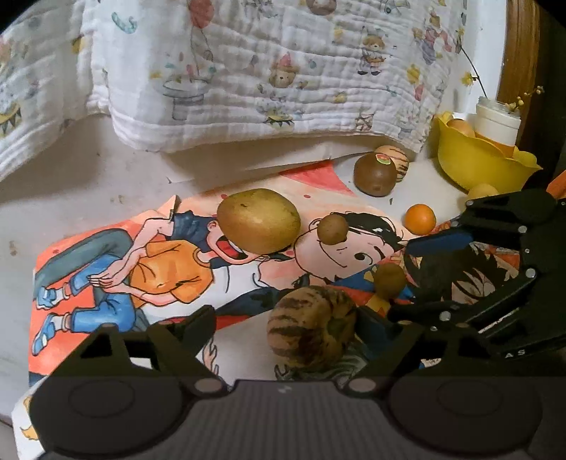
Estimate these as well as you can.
> Give me the direct distance from the surface at (224, 203) to the surface at (450, 221).
a. 0.75 meters
b. 0.27 meters
c. 0.45 meters
b
> Depth of the surface at (239, 143) from the viewer?
a. 0.06 meters
b. 0.46 meters
c. 0.11 meters
d. 0.23 meters
d
> What's the distance from my viewpoint to the surface at (224, 203)?
a. 0.06 meters
b. 0.12 meters
c. 0.21 meters
c
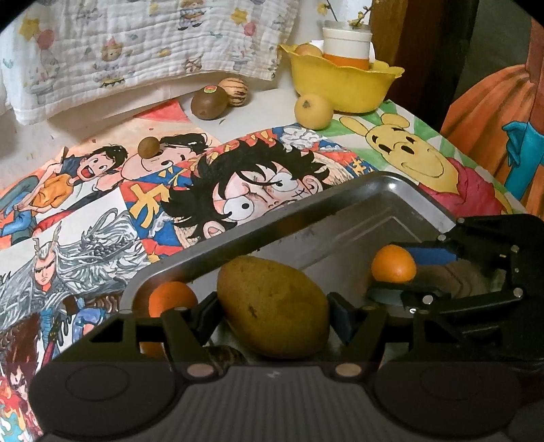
> Give me the direct distance from the surface at (119, 76) to the surface at (444, 292).
a. 0.06 meters
b. 0.11 meters
c. 0.42 meters
d. 0.22 meters
c
> Depth of the surface at (446, 269) from the viewer?
a. 0.20 meters
b. 0.34 meters
a
> What's the distance from my viewpoint to the surface at (119, 76)?
a. 0.49 meters
b. 2.12 meters
c. 0.24 meters
d. 1.02 meters
c
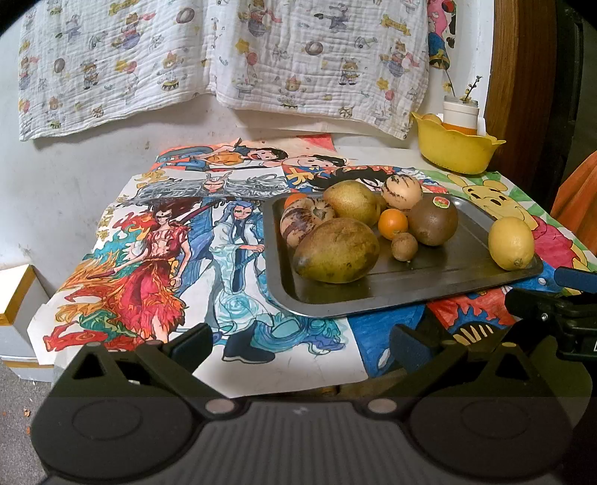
> Give me the direct distance from the surface at (177, 104) to the surface at (508, 223).
a. 0.60 meters
b. 1.28 meters
c. 5.83 meters
d. 2.73 meters
a
> Depth of the surface at (348, 34) from the viewer?
a. 0.42 meters
b. 0.86 meters
a
> What's the distance from my viewpoint to the surface at (115, 218)?
a. 1.11 meters
b. 0.14 meters
c. 0.28 meters
d. 0.55 meters
c
